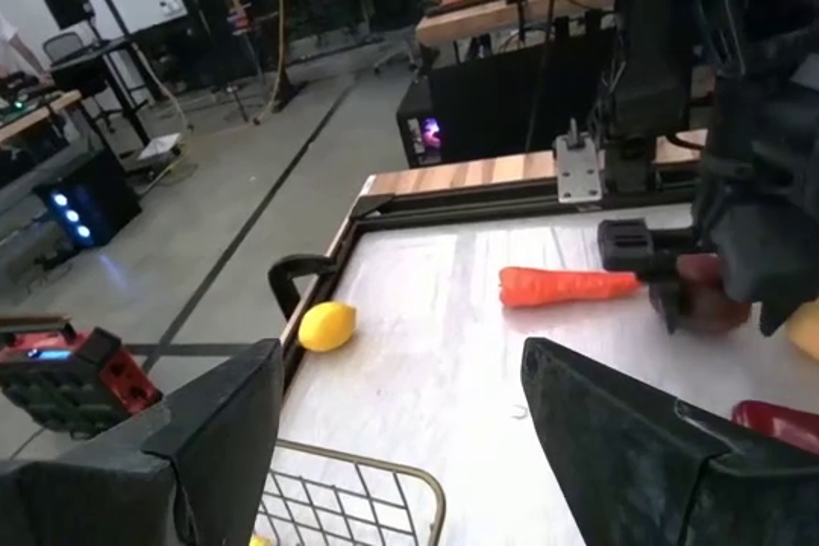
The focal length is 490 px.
> Imagine a barrier running down the left edge of the frame. Which would be nearer to it sideways, the carrot or the small yellow round fruit seen at <326, 328>?
The small yellow round fruit.
> If the image is turned a quarter turn clockwise, does the carrot end up higher or lower than the small yellow round fruit seen at <326, 328>?
Lower.
